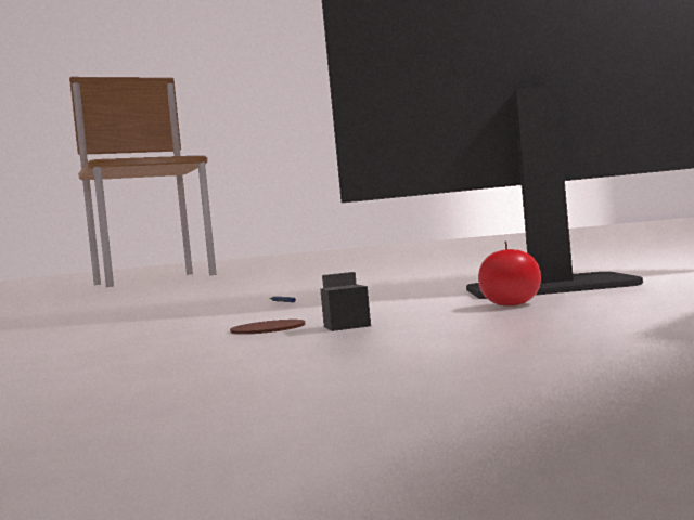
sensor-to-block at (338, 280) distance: 130 centimetres.
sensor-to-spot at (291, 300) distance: 118 centimetres.
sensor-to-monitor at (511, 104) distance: 101 centimetres.
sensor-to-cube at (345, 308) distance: 78 centimetres.
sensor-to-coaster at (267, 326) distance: 84 centimetres.
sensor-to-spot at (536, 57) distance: 101 centimetres.
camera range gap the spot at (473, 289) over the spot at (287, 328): 18 centimetres.
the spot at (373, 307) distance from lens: 99 centimetres.
